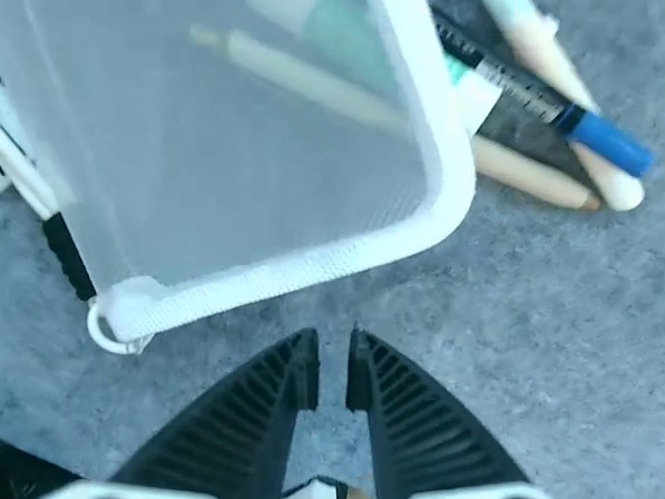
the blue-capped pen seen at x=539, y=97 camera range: 0.148 metres
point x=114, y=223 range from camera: 0.182 metres
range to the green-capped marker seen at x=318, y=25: 0.163 metres
